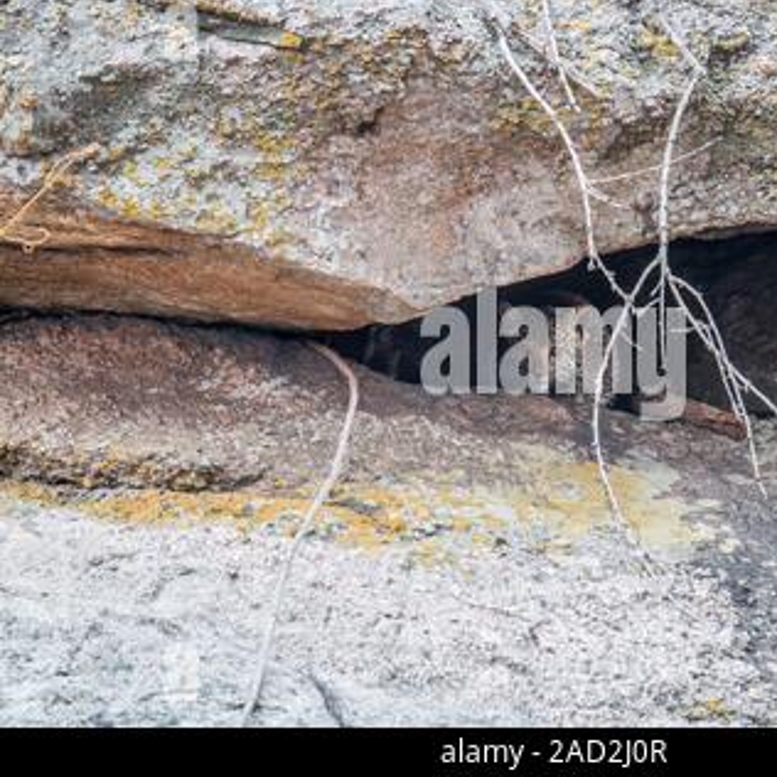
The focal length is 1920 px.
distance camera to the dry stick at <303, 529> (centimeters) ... 348.2
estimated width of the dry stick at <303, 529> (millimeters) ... 19
